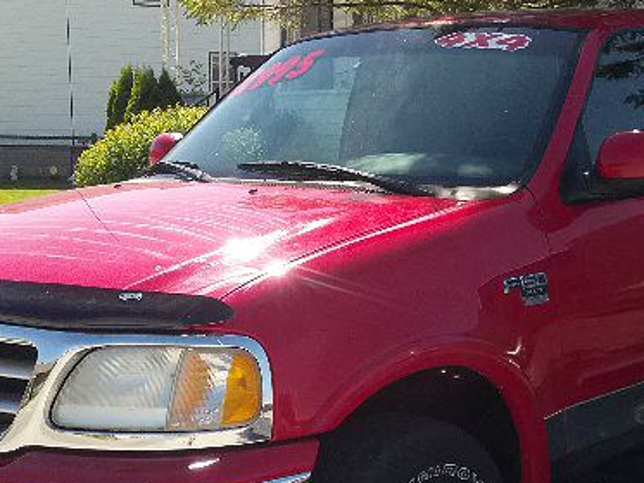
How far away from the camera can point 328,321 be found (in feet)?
9.97

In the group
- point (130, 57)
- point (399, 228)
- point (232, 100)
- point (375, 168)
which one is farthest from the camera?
point (130, 57)

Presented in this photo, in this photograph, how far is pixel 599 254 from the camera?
384 centimetres

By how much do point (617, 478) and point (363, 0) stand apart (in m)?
6.16

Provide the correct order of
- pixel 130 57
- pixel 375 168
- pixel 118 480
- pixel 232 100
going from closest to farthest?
pixel 118 480
pixel 375 168
pixel 232 100
pixel 130 57

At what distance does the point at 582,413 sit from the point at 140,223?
1489 mm

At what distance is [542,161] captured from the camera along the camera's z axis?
383 cm

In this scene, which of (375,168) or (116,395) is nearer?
(116,395)

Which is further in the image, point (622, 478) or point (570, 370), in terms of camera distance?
point (622, 478)

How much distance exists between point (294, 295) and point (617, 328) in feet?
4.38

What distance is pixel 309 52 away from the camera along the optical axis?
16.3 ft

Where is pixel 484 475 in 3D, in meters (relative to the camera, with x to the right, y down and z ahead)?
(0.46, 0.66, 3.43)

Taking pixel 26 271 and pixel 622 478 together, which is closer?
pixel 26 271

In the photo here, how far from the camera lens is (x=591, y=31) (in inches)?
170

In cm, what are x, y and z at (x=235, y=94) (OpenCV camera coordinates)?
(-35, -60, 502)

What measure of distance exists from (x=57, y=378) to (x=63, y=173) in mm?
31848

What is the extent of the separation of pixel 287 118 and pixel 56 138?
3082 centimetres

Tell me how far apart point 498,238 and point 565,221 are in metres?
0.34

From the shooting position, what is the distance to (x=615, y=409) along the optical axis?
3.95 m

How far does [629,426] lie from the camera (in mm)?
4040

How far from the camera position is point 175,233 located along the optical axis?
11.2 feet

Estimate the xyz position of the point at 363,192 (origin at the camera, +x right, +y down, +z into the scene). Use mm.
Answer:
(129, -152, 3818)

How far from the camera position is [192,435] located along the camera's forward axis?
289cm
